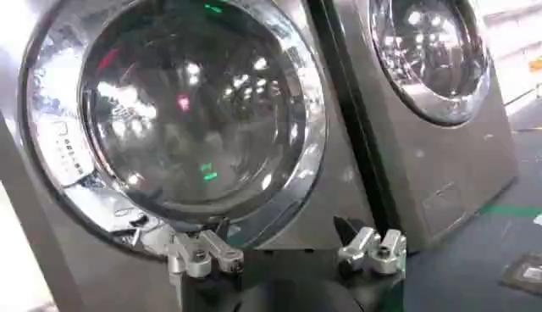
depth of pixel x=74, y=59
The depth is 440 mm.
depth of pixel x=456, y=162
The depth is 866 mm.
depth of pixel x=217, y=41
The depth is 570 mm.
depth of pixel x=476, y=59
The depth is 968 mm.
